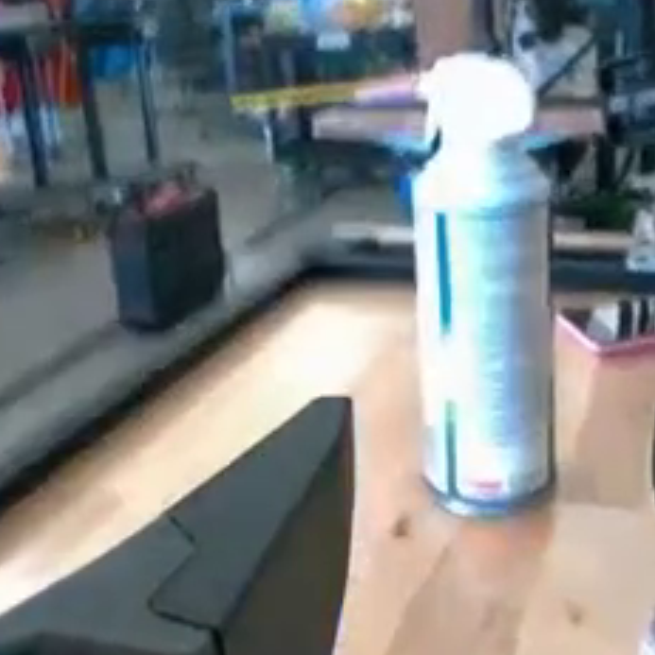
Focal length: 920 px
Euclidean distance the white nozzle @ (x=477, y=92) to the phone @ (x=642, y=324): 0.331 m
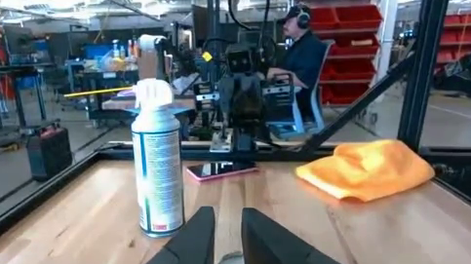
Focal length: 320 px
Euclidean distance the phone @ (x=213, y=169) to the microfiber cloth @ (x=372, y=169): 0.315 m
